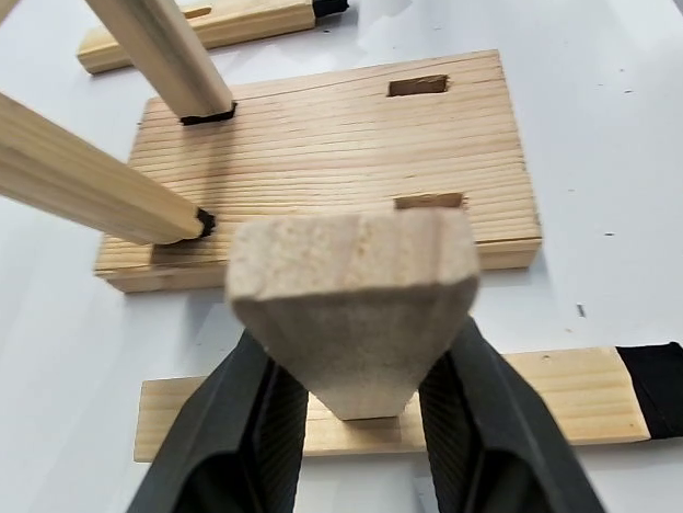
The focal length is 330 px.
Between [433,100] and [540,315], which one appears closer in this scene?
[540,315]

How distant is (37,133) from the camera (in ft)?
0.36

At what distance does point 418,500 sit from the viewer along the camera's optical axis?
0.380 feet

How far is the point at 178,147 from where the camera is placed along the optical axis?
204mm

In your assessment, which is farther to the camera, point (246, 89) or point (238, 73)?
point (238, 73)

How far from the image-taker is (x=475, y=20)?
0.26 m

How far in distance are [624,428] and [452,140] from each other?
145 mm

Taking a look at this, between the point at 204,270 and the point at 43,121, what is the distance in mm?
80

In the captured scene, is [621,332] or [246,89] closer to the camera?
[621,332]

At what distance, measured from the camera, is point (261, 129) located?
0.20 meters

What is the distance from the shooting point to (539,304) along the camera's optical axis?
15.5 cm

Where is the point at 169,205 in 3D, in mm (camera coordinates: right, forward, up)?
(-77, 155, 23)

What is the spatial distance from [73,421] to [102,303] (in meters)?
0.06

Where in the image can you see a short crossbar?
(354, 292)

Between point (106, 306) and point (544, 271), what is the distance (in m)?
0.23

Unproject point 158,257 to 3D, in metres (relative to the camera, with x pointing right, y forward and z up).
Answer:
(-0.092, 0.172, -0.001)

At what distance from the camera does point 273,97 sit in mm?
209

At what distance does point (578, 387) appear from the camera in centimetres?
12.3
